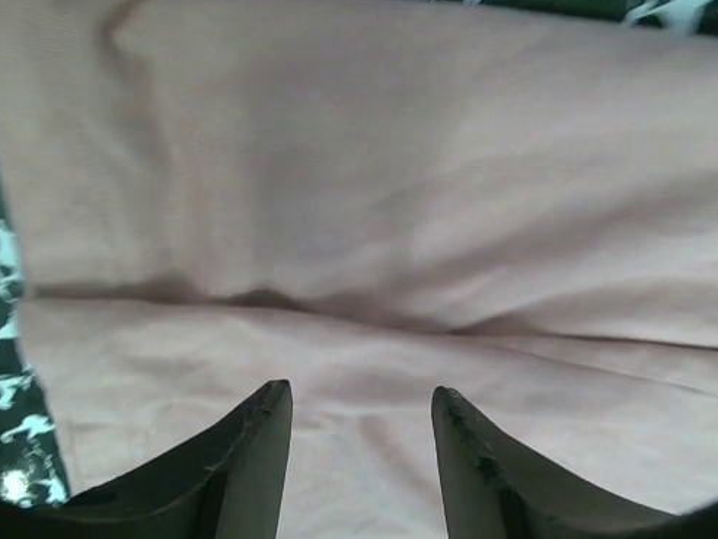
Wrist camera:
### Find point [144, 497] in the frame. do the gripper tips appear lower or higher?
Higher.

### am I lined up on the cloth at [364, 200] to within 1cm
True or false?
False.

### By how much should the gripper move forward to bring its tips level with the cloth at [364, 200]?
5.0cm.

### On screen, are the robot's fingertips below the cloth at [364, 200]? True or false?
True.

